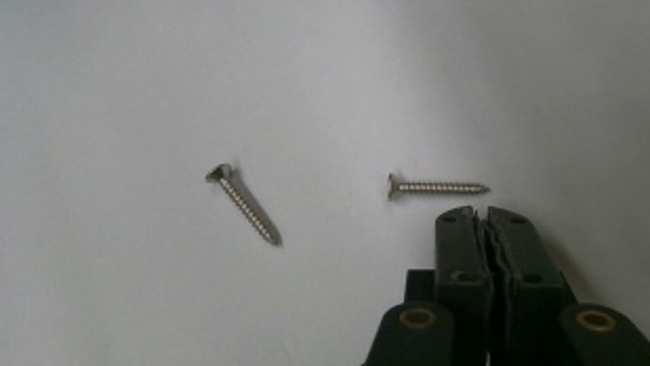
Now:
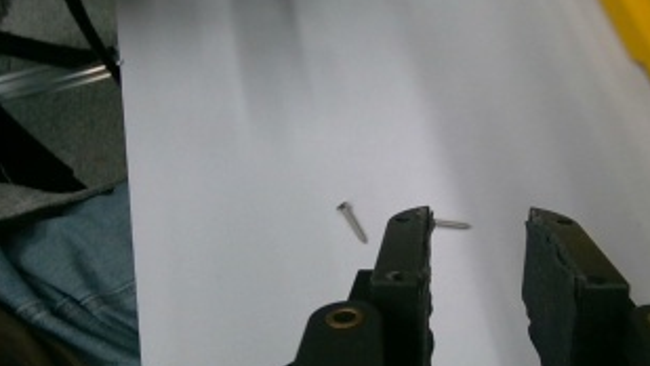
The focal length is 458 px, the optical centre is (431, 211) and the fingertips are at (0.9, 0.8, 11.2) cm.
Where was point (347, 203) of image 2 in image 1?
[227, 166]
